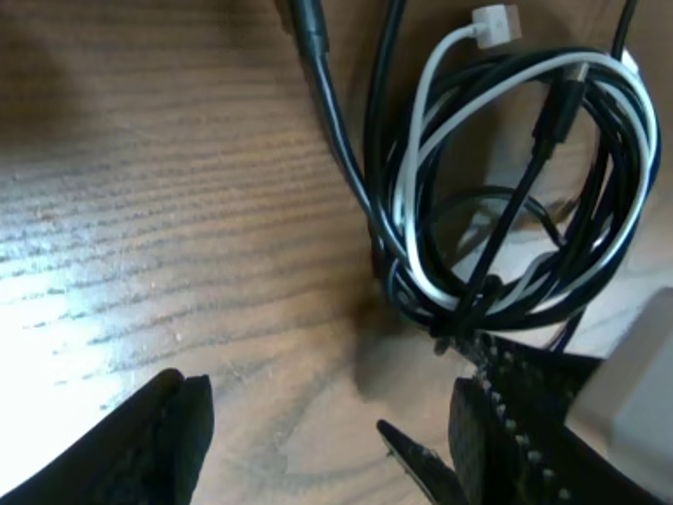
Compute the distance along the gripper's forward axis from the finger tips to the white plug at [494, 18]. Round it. 13 cm
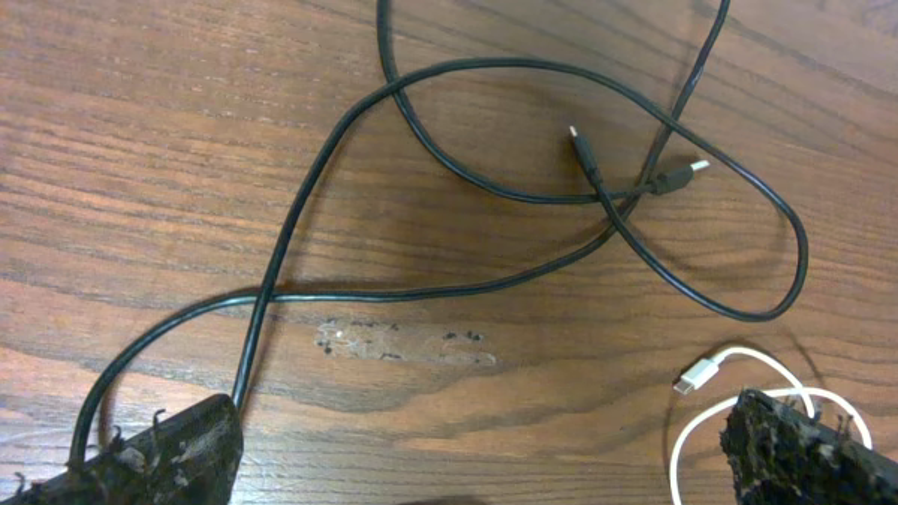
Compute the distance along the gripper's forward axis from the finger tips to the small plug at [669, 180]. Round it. 18 cm
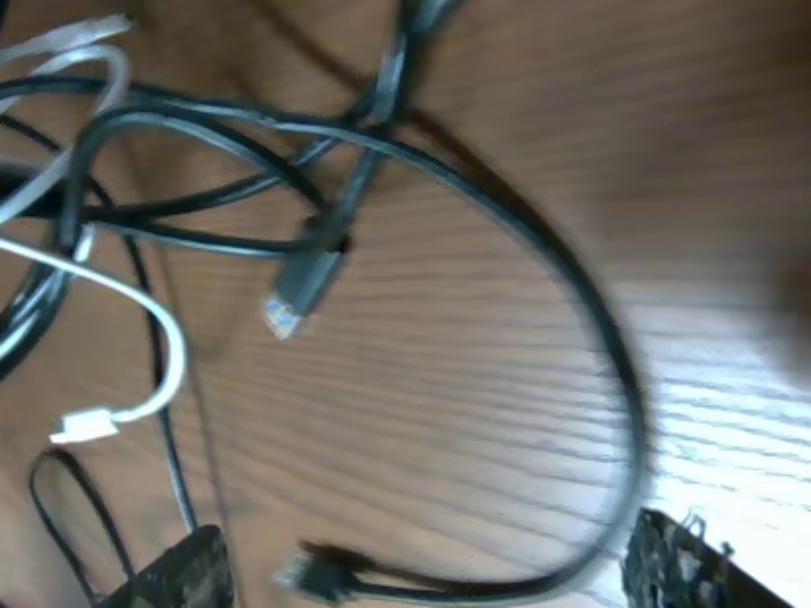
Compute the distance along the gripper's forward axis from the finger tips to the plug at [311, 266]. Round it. 10 cm
